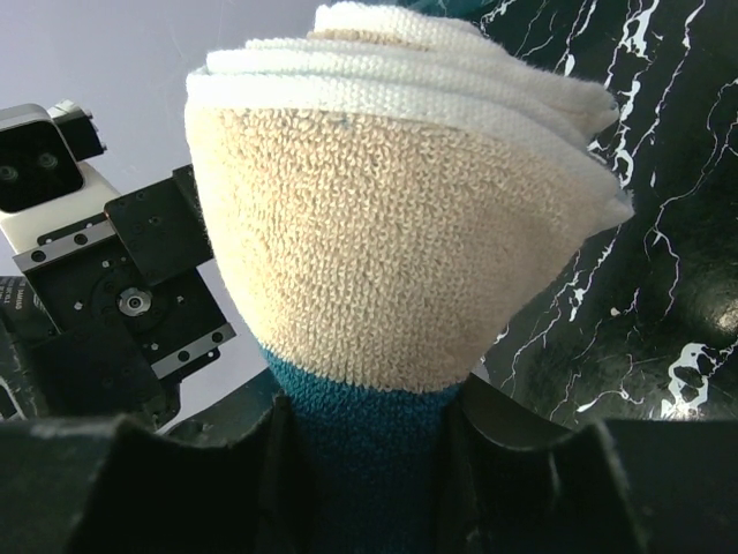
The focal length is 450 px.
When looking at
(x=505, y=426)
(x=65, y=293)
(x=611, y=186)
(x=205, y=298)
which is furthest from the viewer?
(x=205, y=298)

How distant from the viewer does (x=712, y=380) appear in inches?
10.53

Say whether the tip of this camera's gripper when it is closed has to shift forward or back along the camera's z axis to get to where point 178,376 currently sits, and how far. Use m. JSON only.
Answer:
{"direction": "forward", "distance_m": 0.091}

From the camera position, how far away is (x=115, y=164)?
0.603 metres

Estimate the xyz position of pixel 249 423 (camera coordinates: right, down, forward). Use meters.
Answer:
(-0.021, 0.024, 0.076)

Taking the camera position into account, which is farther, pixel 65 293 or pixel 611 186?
pixel 65 293

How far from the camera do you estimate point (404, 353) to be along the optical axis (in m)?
0.092

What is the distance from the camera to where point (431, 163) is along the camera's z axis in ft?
0.258

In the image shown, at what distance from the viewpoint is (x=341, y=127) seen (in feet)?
0.257

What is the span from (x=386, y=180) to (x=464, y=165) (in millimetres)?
14

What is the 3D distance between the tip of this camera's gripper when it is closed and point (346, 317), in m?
0.061

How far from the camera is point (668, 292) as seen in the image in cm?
29.4

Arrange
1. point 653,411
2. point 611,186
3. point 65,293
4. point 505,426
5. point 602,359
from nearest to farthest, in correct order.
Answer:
point 505,426, point 611,186, point 65,293, point 653,411, point 602,359

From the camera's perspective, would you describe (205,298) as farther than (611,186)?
Yes

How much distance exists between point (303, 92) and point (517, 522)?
72 mm

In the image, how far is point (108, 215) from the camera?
0.227m

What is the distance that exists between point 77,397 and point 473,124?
222mm

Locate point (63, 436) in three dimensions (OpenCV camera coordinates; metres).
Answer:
(-0.023, 0.012, 0.034)

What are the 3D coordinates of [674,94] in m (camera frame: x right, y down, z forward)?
(0.205, -0.128, 0.305)

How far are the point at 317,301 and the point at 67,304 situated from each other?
19.2 centimetres

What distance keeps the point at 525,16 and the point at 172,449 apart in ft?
1.639

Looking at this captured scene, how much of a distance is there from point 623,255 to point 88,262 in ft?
1.107

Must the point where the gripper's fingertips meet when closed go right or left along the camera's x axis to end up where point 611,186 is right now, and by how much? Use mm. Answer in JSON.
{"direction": "right", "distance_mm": 51}

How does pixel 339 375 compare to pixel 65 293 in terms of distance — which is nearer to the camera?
pixel 339 375

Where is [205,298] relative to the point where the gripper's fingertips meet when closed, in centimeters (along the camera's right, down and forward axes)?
(-9.2, -1.0, 10.3)

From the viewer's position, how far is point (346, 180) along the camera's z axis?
3.19 inches

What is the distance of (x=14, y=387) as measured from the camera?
16.2 centimetres
